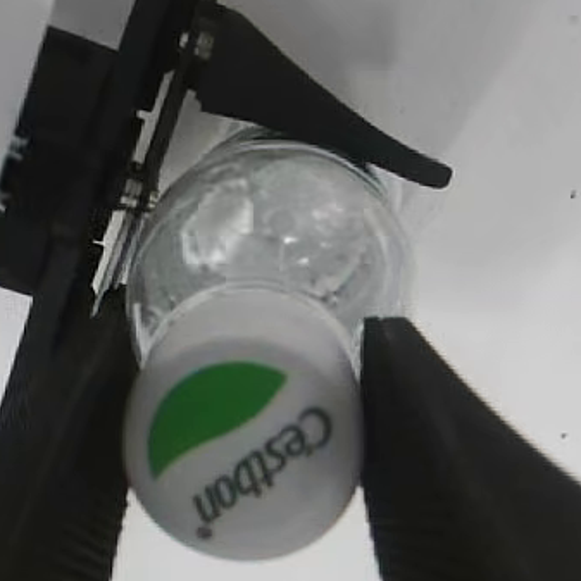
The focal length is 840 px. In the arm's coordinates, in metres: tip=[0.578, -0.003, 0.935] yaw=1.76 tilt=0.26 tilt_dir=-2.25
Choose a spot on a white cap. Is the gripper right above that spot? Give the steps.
White cap: at (238, 443)
Spot straight below the gripper: (249, 382)
Gap right in the image: about 0.002 m
Gap up in the image: about 0.000 m
Image right, in the arm's axes = (cos(yaw), sin(yaw)) = (cos(1.76), sin(1.76)) = (-0.188, 0.982)
Image up, in the arm's axes = (-sin(yaw), cos(yaw)) = (-0.982, -0.188)
Move = gap right * image right + gap up * image up = 0.002 * (-0.188, 0.982) + 0.000 * (-0.982, -0.188) = (0.000, 0.002) m
Target = tip + move = (0.578, -0.003) + (0.000, 0.002) = (0.578, -0.001) m
Distance to move = sqrt(0.000^2 + 0.002^2) = 0.002 m
Lined up (within 0.02 m)? 0.002 < 0.02, so yes
